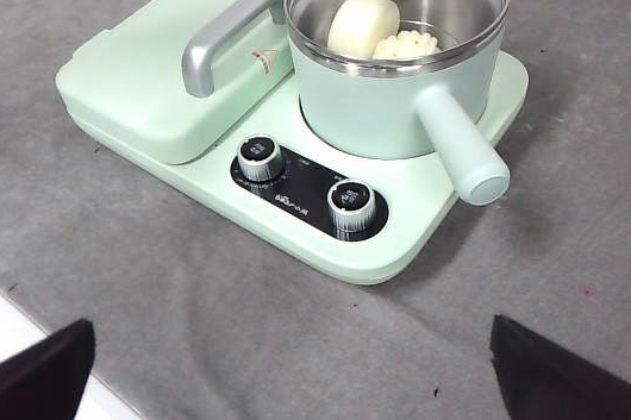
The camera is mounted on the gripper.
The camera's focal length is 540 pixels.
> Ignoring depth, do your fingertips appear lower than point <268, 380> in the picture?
No.
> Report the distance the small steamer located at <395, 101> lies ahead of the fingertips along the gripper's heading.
25.6 centimetres along the approach axis.
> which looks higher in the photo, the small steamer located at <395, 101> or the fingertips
The small steamer located at <395, 101> is higher in the photo.
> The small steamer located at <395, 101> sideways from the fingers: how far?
Looks like 6.9 centimetres to the right.
